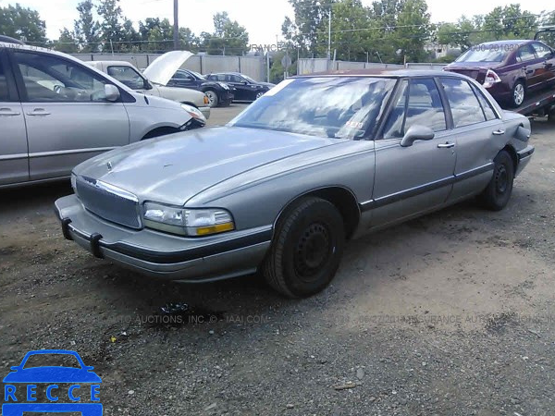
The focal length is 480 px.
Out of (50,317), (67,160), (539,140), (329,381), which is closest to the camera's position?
(329,381)

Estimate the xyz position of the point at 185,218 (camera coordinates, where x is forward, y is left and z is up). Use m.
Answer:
(2.65, 0.51, -0.06)

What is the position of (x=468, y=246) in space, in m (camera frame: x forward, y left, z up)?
(4.35, -1.74, -0.35)

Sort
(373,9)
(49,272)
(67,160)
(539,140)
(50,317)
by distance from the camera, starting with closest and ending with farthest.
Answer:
(50,317) < (49,272) < (67,160) < (539,140) < (373,9)

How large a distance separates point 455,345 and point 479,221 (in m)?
2.57

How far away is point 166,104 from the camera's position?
609 cm

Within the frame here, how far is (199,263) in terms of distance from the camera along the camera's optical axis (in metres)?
2.66

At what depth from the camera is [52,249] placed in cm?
413

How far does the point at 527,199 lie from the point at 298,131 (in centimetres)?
363

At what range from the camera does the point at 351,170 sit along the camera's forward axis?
10.9 feet

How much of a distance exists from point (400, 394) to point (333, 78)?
276 centimetres

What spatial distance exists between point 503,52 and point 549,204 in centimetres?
609

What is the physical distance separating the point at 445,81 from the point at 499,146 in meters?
0.98

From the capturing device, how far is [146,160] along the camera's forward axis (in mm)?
3283

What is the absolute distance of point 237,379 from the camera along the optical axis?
247 centimetres

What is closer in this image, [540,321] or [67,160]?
[540,321]

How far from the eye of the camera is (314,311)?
3147 mm

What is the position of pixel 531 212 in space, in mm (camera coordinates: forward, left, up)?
(5329, -2846, -47)

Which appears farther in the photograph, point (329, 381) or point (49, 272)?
point (49, 272)

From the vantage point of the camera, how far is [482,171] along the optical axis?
4693 mm

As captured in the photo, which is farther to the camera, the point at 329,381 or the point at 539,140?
the point at 539,140

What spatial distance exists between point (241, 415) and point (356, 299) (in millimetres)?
1344

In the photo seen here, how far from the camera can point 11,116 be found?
479 cm
